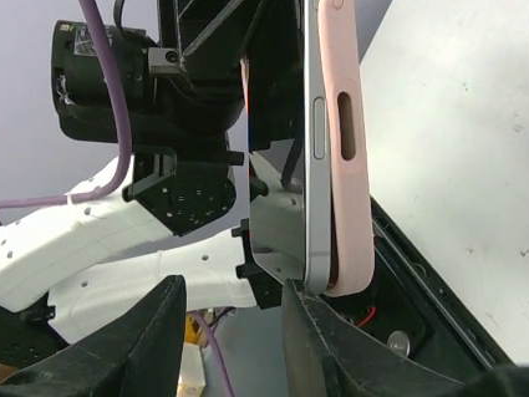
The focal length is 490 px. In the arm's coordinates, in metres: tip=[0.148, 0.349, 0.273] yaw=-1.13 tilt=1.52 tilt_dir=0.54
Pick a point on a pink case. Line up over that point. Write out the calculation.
Pink case: pixel (347, 72)
Spot straight below the gripper: right of the picture
Offset right in the picture ≈ 0.052 m (measured in the arm's xy plane; from this camera angle, the point appears left of the landing spot)
Offset up in the picture ≈ 0.047 m
Picture right, in the arm's axes = (cos(yaw), sin(yaw)) = (cos(-1.13), sin(-1.13)) = (0.427, -0.904)
Picture up, in the arm's axes = (-sin(yaw), cos(yaw)) = (0.904, 0.427)
Move = offset right × picture right + offset up × picture up = 0.052 × (0.427, -0.904) + 0.047 × (0.904, 0.427) = (0.065, -0.027) m
Goal = tip + move = (0.148, 0.349) + (0.065, -0.027) = (0.213, 0.322) m
Length of the move = √(0.065² + (-0.027)²) = 0.070 m
Lined up before the move (within 0.02 m)? 0.070 ≥ 0.02, so no
